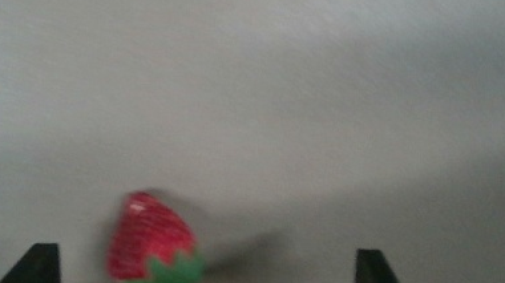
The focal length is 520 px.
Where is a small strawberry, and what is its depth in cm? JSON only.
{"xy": [154, 263], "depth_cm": 16.7}
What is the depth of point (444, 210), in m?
0.199
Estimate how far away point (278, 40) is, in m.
0.192
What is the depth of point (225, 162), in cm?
19.0
